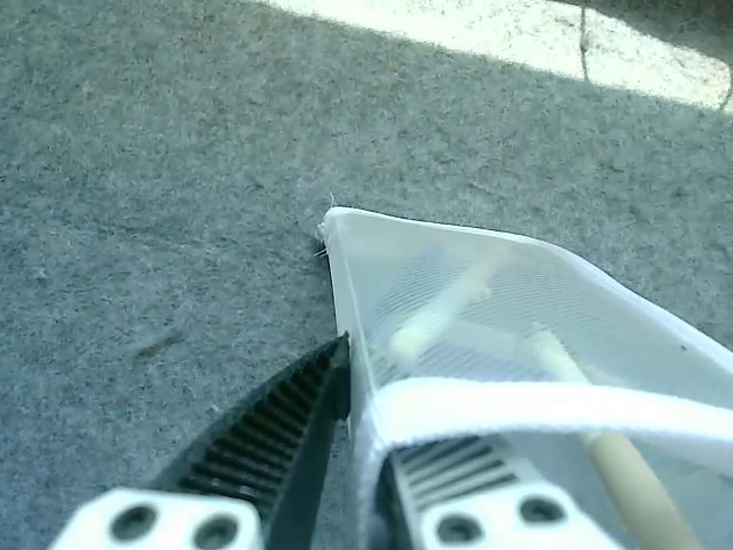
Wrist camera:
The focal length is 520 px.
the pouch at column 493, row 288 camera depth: 0.237 m
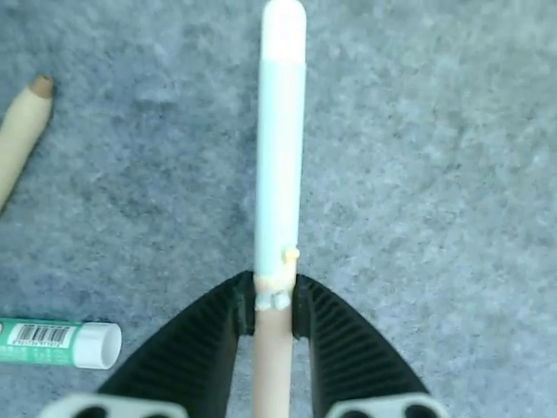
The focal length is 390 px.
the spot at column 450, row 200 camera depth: 0.140 m
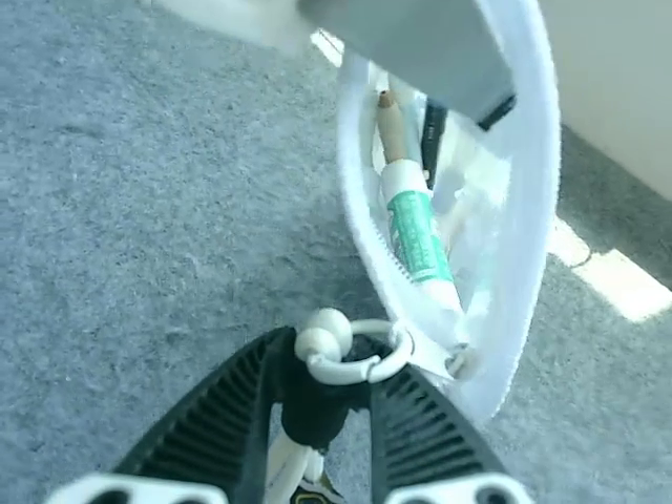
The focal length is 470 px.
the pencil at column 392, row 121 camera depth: 0.161 m
